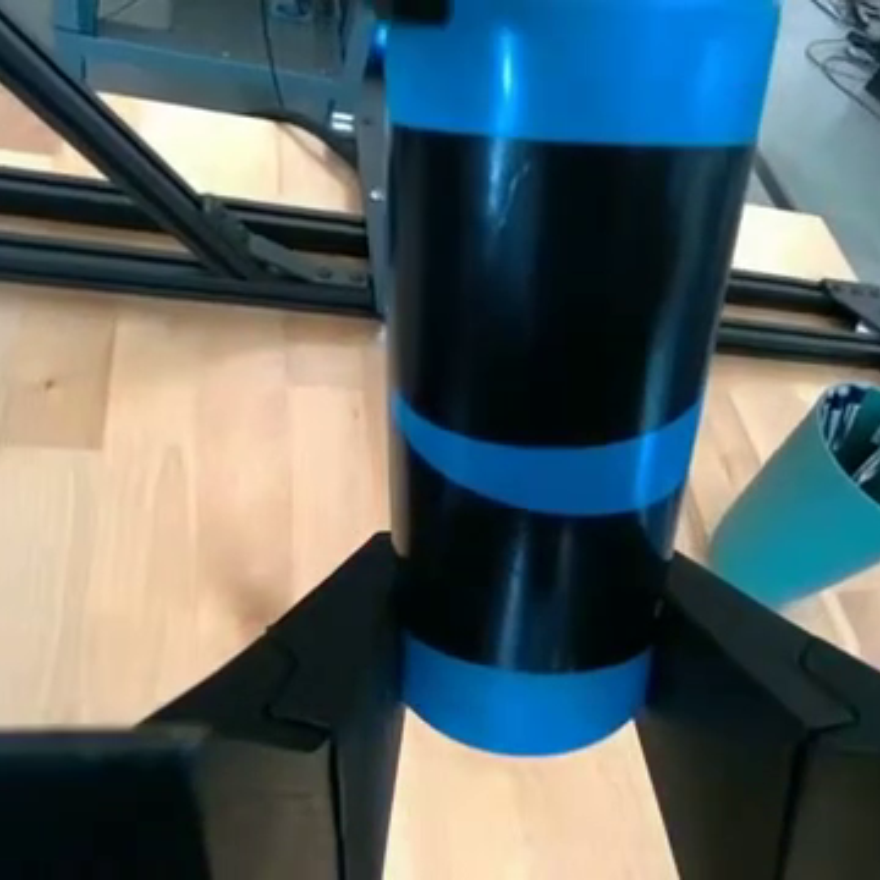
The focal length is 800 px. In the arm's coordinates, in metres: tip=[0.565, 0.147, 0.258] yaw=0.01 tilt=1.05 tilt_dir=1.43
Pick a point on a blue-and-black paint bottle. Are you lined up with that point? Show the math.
Blue-and-black paint bottle: at (561, 343)
Where the gripper would land if lowered vertically: (522, 569)
Gap right in the image: about -0.013 m, ignoring height (the point only appears right of the landing spot because of the viewpoint)
Gap up in the image: about -0.003 m
Image right, in the arm's axes = (cos(yaw), sin(yaw)) = (cos(0.01), sin(0.01)) = (1.000, 0.010)
Image up, in the arm's axes = (-sin(yaw), cos(yaw)) = (-0.010, 1.000)
Move = gap right * image right + gap up * image up = -0.013 * (1.000, 0.010) + (-0.003) * (-0.010, 1.000) = (-0.013, -0.003) m
Goal = tip + move = (0.565, 0.147) + (-0.013, -0.003) = (0.552, 0.144) m
Length of the move = sqrt((-0.013)^2 + (-0.003)^2) = 0.013 m
Lined up (within 0.02 m)? 0.013 < 0.02, so yes
